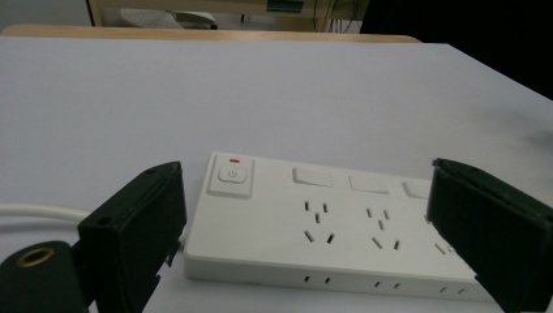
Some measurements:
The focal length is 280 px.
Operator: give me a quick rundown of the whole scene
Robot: A white power strip with several outlets and a power button lies on a pale table, with a white cable off to the left. Two black gripper fingers are open on either side of the view. The background past the table edge is dark and cluttered.
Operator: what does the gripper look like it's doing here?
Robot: Reaching for a power strip
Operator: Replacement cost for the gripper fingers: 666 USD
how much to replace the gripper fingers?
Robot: Replacing the gripper fingers costs 666 USD.
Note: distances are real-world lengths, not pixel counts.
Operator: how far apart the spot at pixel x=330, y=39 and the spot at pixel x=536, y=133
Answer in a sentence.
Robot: They're about 36 cm apart.
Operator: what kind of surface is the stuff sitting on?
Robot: It's on a plain, pale tabletop with a wood-coloured far edge.
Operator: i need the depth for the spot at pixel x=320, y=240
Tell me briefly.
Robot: Depth: 17 cm.
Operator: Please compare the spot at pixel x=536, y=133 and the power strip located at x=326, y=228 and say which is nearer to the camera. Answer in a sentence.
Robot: That would be the power strip located at x=326, y=228.
